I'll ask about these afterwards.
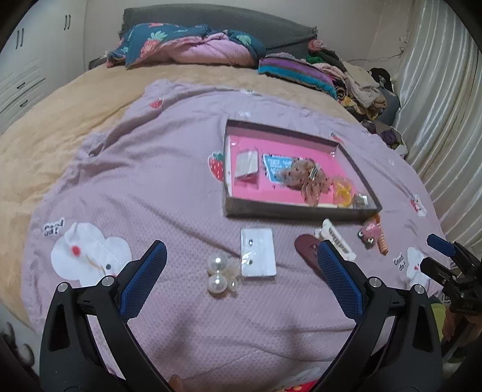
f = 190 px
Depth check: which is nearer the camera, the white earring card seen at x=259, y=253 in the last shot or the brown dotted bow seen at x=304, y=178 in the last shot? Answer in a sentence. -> Of the white earring card seen at x=259, y=253 in the last shot and the brown dotted bow seen at x=304, y=178 in the last shot, the lower depth value goes to the white earring card.
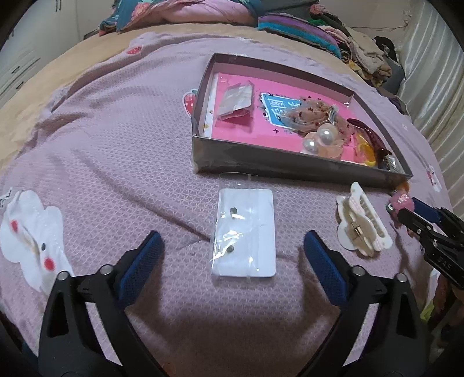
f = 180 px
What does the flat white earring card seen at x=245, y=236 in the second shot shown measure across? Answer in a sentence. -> To fit around the flat white earring card seen at x=245, y=236 in the second shot shown, the fingers should spread 4.1 centimetres.
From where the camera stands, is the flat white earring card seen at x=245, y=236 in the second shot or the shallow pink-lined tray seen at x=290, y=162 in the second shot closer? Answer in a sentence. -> Out of the flat white earring card seen at x=245, y=236 in the second shot and the shallow pink-lined tray seen at x=290, y=162 in the second shot, closest to the camera is the flat white earring card.
